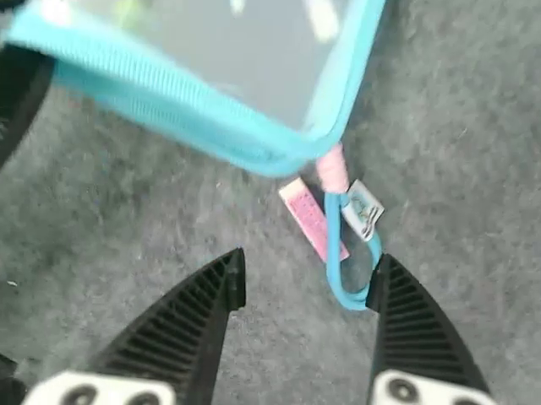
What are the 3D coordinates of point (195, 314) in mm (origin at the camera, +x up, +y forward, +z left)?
(-29, 100, 22)

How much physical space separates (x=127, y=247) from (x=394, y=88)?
194mm

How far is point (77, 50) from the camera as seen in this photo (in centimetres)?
12.7

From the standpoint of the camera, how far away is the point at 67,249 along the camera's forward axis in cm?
24.1

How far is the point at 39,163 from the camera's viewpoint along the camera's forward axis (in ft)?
0.76

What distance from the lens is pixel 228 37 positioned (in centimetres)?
22.2

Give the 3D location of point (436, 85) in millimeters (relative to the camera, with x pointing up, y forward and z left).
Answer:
(72, 234, -97)

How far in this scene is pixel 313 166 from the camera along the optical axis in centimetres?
23.7

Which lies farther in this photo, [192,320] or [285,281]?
[285,281]

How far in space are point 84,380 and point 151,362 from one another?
1.3 cm

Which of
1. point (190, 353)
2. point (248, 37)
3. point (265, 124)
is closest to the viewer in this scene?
point (190, 353)

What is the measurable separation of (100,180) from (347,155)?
154 mm

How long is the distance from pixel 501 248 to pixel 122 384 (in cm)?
25.3

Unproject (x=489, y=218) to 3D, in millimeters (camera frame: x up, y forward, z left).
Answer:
(-10, 249, -138)

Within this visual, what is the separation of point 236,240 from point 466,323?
166 mm

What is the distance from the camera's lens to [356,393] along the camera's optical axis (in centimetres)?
26.6

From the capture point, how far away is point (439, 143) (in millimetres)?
240

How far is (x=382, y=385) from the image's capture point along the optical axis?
0.07m

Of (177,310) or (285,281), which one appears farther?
(285,281)

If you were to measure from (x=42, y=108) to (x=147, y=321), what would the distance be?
191 millimetres

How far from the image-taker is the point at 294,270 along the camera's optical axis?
24.9 cm

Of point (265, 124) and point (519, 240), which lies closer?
point (265, 124)

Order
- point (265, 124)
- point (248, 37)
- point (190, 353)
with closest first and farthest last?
point (190, 353), point (265, 124), point (248, 37)
